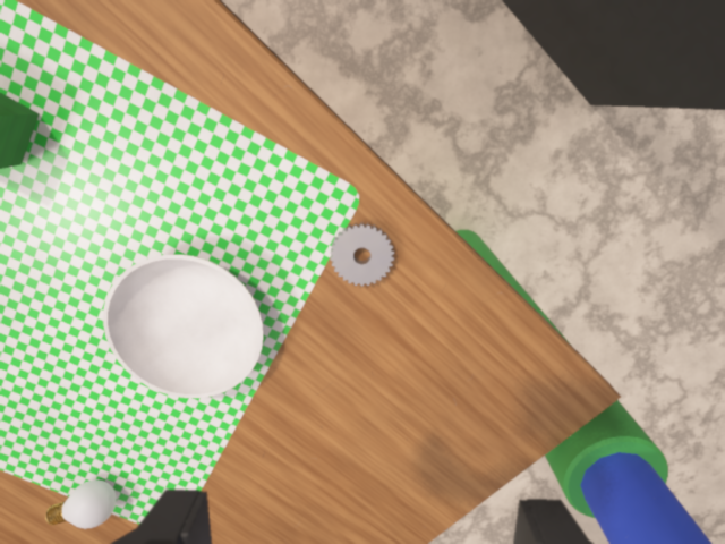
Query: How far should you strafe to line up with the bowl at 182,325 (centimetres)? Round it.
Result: 15 cm to the left
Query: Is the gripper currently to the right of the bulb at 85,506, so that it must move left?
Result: Yes
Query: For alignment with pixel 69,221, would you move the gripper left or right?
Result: Left
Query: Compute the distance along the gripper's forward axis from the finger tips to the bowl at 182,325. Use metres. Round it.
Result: Approximately 0.25 m
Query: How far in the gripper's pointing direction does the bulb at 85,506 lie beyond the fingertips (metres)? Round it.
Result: Approximately 0.23 m
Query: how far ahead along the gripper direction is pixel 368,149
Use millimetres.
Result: Approximately 255 mm
